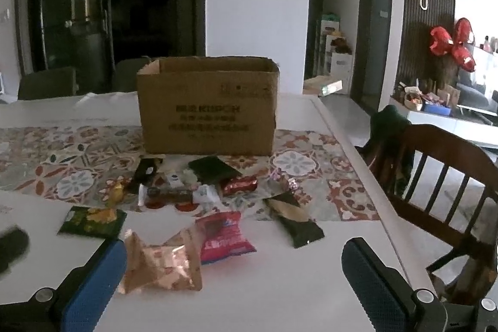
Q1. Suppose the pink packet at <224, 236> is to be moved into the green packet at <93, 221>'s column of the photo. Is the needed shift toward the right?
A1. no

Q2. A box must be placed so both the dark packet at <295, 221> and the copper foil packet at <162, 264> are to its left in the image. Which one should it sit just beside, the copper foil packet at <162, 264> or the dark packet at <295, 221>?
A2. the dark packet

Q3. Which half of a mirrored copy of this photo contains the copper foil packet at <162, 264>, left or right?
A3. right

